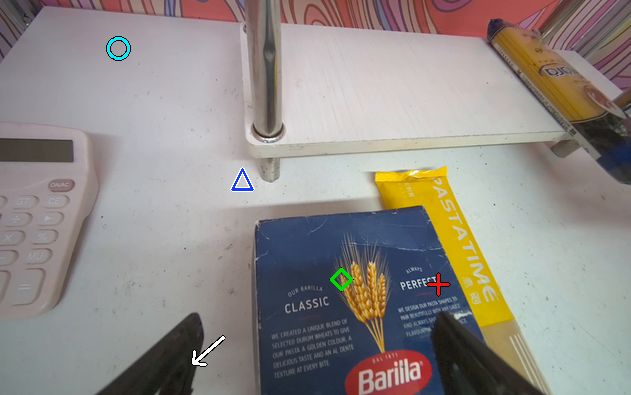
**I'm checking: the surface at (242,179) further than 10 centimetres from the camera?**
Yes.

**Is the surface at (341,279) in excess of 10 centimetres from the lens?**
Yes.

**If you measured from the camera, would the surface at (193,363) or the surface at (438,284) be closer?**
The surface at (193,363).

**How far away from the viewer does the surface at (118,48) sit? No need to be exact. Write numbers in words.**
Thirty-three centimetres.

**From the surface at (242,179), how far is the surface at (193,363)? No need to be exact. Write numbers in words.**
Nineteen centimetres.

